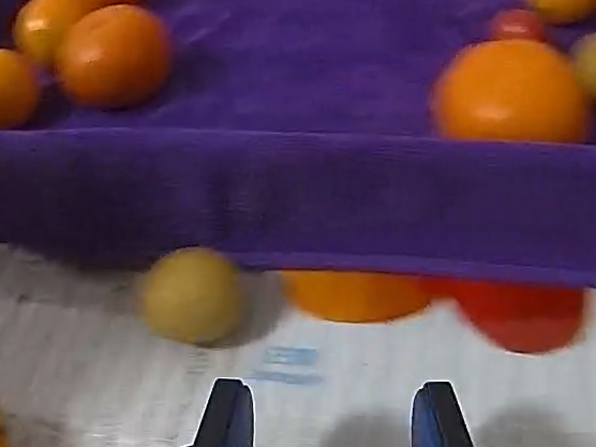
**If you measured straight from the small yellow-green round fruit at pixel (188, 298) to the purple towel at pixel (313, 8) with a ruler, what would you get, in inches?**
Approximately 6.4 inches

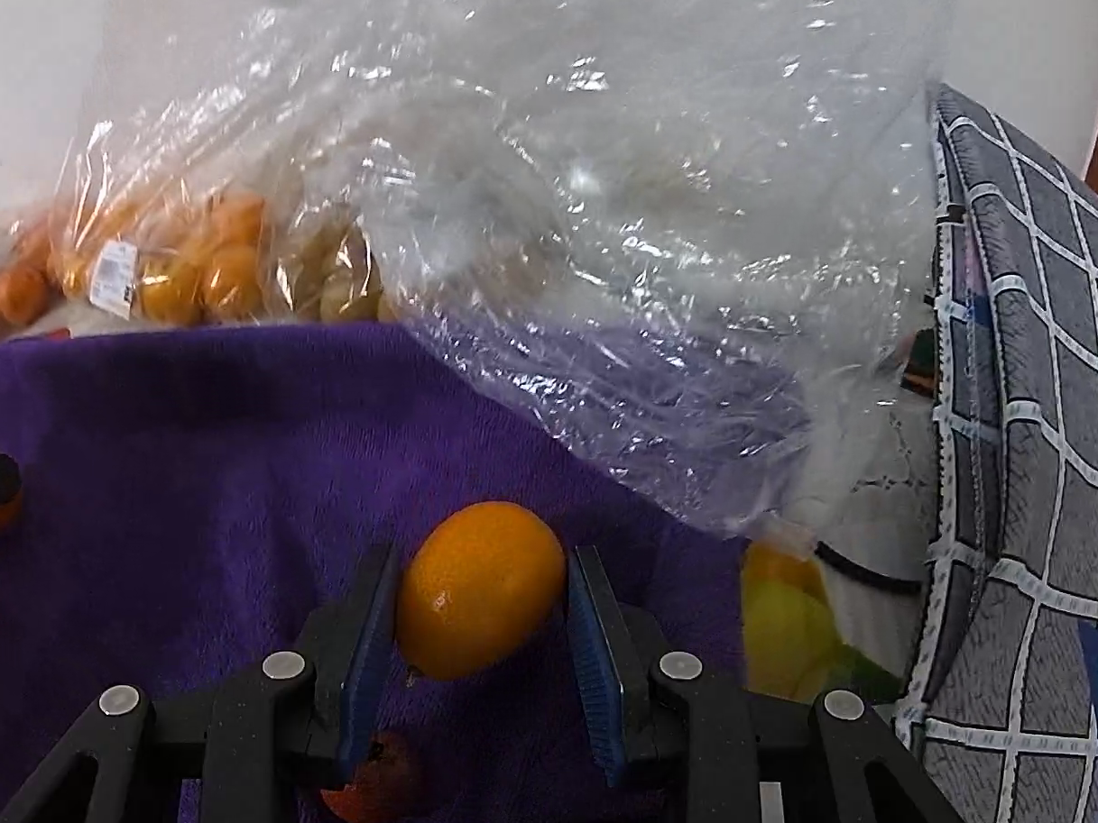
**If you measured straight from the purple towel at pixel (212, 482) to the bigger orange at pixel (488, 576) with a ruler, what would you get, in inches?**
Approximately 4.5 inches

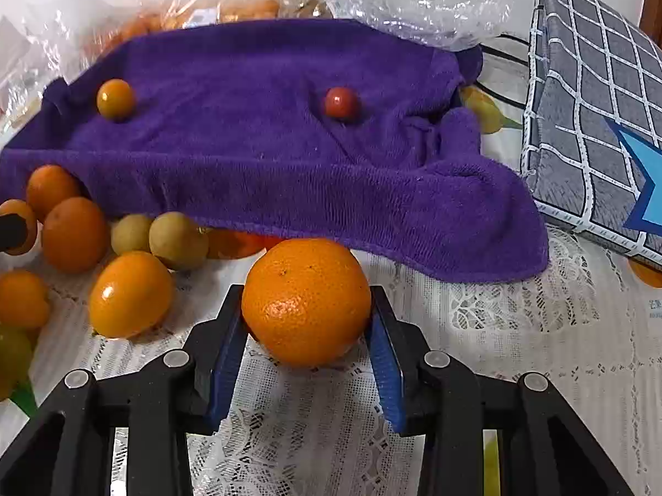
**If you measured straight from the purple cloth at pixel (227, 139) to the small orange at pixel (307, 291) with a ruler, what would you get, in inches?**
Approximately 5.6 inches

